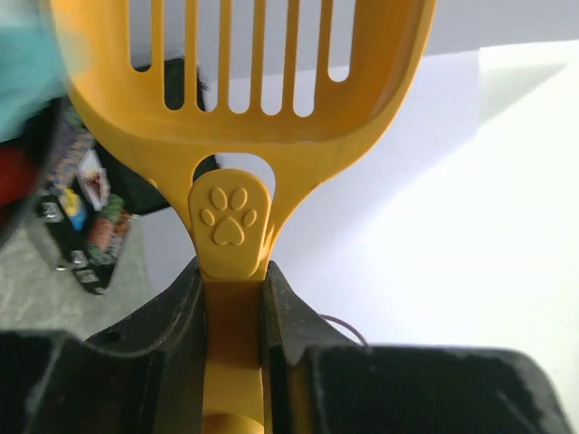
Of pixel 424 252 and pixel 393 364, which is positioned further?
pixel 424 252

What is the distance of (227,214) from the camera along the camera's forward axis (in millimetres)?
108

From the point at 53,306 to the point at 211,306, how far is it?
0.562m

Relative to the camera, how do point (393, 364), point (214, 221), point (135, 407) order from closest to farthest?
1. point (393, 364)
2. point (135, 407)
3. point (214, 221)

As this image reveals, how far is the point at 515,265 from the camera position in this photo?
107.7cm

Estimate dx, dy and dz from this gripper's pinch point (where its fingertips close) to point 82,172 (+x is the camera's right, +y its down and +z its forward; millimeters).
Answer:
(-336, -96, 494)

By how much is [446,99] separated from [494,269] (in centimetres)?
46.1

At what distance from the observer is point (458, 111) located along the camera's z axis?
3.242 ft

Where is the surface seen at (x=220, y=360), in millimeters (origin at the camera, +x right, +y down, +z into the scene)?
(-22, 45, 120)

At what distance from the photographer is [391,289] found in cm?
105.8

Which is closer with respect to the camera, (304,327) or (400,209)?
(304,327)

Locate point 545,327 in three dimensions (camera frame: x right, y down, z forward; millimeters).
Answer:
(691, 302, 1116)

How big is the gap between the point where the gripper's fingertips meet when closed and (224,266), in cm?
3.5

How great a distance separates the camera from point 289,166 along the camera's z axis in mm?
114

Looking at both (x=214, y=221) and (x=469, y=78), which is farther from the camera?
(x=469, y=78)

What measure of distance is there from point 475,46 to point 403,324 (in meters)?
0.707

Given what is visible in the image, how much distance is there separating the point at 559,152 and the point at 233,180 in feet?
3.808

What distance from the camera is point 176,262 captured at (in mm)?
1008

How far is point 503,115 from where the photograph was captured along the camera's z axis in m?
1.001

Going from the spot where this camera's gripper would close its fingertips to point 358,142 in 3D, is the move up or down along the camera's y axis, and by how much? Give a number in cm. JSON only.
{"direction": "up", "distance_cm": 4.0}

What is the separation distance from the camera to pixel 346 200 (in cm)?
100.8

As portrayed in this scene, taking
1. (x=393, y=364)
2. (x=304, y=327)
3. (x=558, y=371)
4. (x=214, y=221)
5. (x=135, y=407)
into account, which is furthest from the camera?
(x=558, y=371)

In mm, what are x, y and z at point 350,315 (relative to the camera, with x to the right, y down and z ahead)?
(160, 263, 1062)

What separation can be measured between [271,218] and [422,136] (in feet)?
3.142

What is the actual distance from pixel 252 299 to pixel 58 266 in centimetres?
58.2

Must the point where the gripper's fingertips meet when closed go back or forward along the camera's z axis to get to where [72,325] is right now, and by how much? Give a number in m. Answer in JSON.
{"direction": "forward", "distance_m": 0.454}

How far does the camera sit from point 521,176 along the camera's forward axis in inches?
40.69
